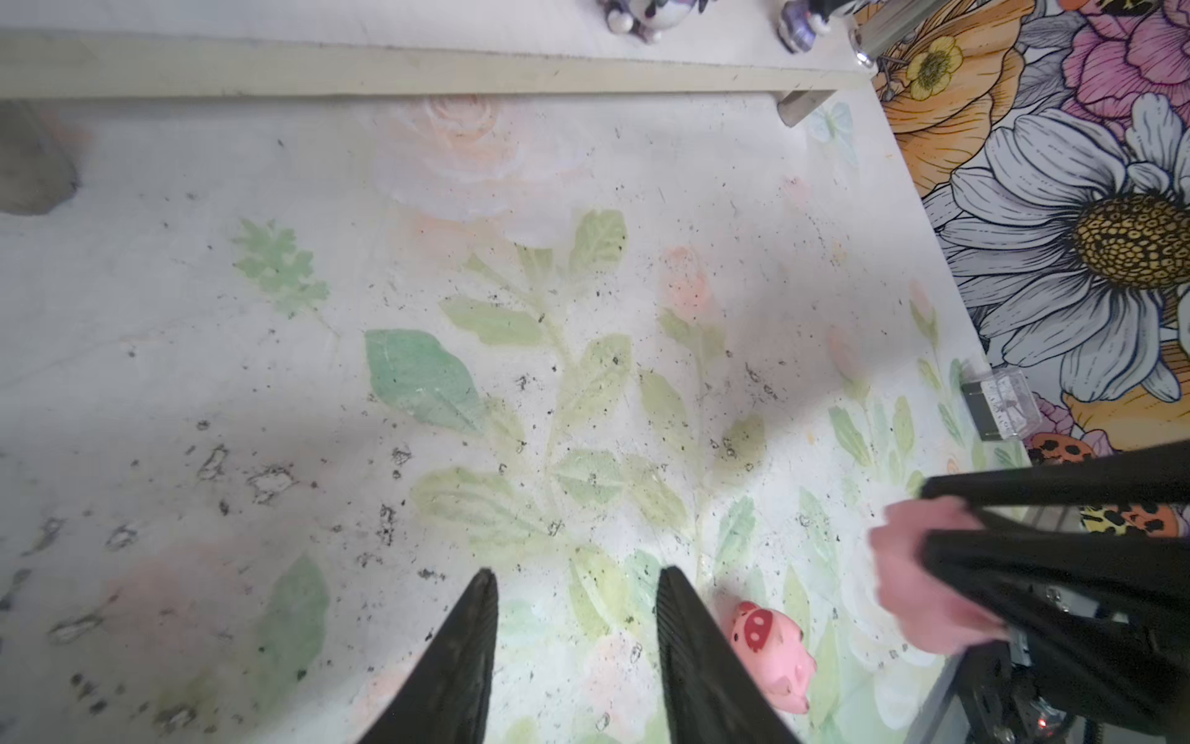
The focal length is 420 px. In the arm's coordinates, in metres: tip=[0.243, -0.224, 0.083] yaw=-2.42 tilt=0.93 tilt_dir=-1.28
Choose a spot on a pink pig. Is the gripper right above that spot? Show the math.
Pink pig: at (766, 637)
Going straight down, the gripper lands at: (479, 569)
Gap right in the image: about 0.121 m
Gap up in the image: about -0.029 m
Image right, in the arm's axes = (cos(yaw), sin(yaw)) = (cos(-2.42), sin(-2.42)) = (-0.751, -0.661)
Image up, in the arm's axes = (-sin(yaw), cos(yaw)) = (0.661, -0.751)
Move = gap right * image right + gap up * image up = 0.121 * (-0.751, -0.661) + (-0.029) * (0.661, -0.751) = (-0.110, -0.058) m
Goal = tip + move = (0.243, -0.224) + (-0.110, -0.058) = (0.133, -0.282) m
Length of the move = sqrt((-0.110)^2 + (-0.058)^2) = 0.124 m
Lined up (within 0.02 m)? 0.124 >= 0.02, so no
